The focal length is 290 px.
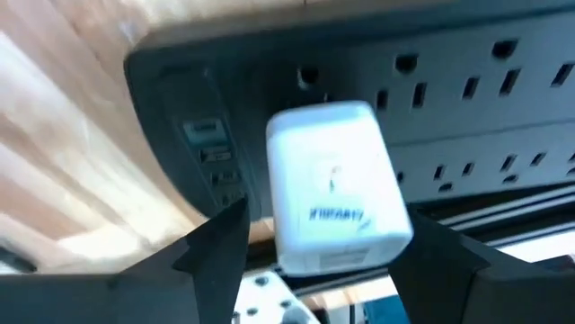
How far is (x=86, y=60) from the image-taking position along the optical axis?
11.6 cm

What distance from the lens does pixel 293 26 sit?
0.289 feet

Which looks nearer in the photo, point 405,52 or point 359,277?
point 405,52

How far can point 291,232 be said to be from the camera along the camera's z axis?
69 millimetres

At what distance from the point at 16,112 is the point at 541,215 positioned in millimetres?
333

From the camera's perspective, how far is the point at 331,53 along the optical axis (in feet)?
0.290

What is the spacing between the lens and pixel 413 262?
0.080m

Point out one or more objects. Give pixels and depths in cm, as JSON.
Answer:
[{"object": "black power strip", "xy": [467, 81], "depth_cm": 10.5}, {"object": "white adapter", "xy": [332, 184], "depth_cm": 7.2}]

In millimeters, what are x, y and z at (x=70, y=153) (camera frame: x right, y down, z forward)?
(-110, -5, 146)

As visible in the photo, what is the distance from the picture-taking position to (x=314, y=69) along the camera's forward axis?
0.306 ft

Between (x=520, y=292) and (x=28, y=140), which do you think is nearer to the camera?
(x=520, y=292)

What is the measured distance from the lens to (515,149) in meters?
0.128

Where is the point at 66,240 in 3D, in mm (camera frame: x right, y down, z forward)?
(-149, 53, 195)

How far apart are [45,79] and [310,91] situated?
4.36 inches

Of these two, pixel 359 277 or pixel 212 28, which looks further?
pixel 359 277

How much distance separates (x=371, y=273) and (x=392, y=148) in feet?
0.542

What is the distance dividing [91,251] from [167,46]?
0.610ft

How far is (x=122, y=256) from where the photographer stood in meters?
0.217
